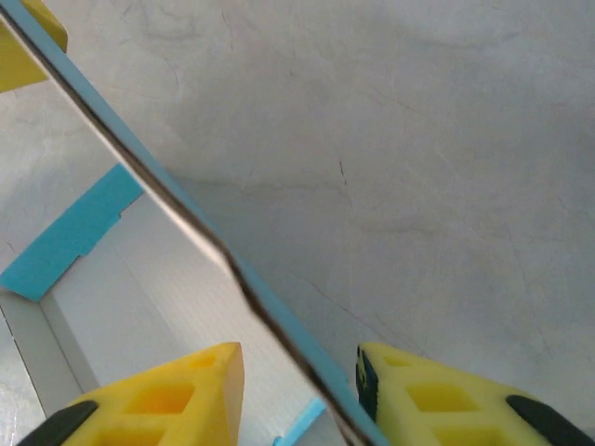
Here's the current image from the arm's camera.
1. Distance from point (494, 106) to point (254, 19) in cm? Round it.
20 centimeters
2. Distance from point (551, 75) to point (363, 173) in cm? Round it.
12 centimeters
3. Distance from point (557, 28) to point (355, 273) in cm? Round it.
20 centimeters
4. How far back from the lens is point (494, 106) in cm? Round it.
22 centimeters
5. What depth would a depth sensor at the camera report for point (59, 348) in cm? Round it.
25 centimeters
